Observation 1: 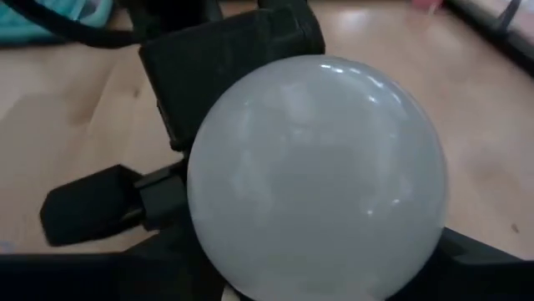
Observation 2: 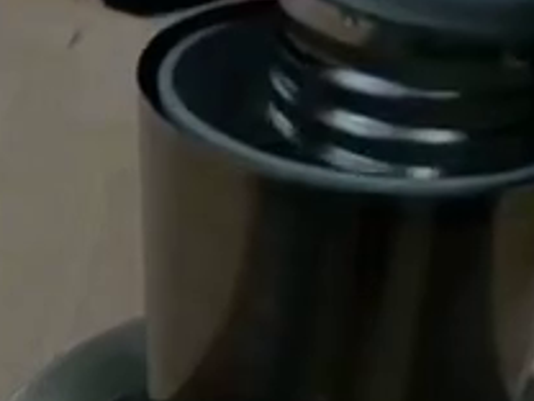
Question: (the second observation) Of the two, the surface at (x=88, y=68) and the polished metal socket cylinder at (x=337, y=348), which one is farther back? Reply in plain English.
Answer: Of the surface at (x=88, y=68) and the polished metal socket cylinder at (x=337, y=348), the more distant from the viewpoint is the surface at (x=88, y=68).

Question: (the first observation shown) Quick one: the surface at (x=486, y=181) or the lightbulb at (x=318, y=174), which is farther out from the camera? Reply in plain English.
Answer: Of the lightbulb at (x=318, y=174) and the surface at (x=486, y=181), the one sitting further away is the surface at (x=486, y=181).

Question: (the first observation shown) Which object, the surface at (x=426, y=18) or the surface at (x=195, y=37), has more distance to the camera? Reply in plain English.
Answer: Measured from the camera, the farther of the surface at (x=426, y=18) and the surface at (x=195, y=37) is the surface at (x=426, y=18).

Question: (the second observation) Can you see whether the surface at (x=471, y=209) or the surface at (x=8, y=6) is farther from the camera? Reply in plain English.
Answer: Of the surface at (x=471, y=209) and the surface at (x=8, y=6), the one with the larger depth is the surface at (x=8, y=6).

